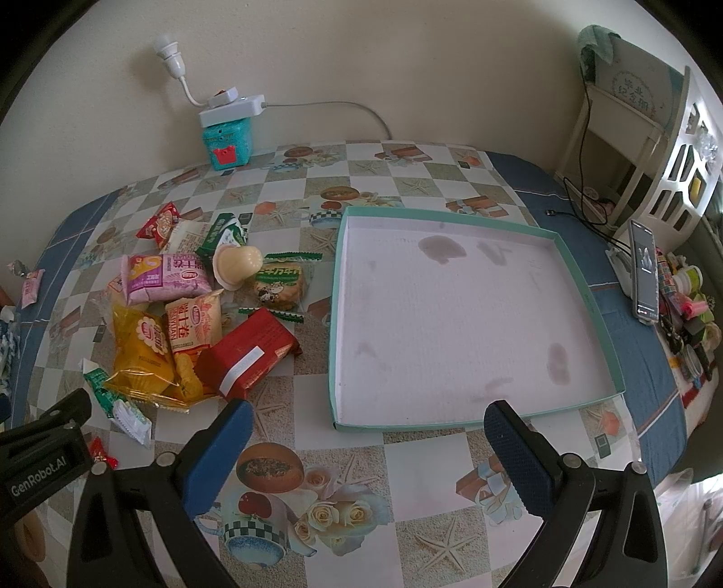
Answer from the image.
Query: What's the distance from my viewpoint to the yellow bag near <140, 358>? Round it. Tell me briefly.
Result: Maybe 0.15 metres.
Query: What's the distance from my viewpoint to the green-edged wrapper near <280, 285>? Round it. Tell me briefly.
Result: Maybe 0.24 metres.
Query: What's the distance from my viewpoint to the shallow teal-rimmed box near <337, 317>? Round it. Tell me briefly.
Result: Maybe 0.22 metres.
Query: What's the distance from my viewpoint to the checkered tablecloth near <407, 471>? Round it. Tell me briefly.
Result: Maybe 0.18 metres.
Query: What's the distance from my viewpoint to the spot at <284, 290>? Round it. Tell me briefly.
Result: Maybe 0.23 metres.
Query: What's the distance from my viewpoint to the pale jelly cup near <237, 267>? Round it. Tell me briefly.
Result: Maybe 0.23 metres.
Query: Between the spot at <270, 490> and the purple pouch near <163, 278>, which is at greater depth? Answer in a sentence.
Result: The purple pouch near <163, 278> sits farther back.
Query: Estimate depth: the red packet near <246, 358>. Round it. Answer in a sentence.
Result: I'd estimate 0.18 metres.
